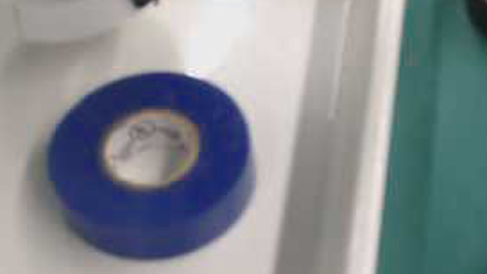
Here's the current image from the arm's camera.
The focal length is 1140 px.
Side to side, the width of the blue tape roll @ (151,160) is about 7 cm.
The white tape roll @ (74,0) has a depth from the camera of 42 cm.
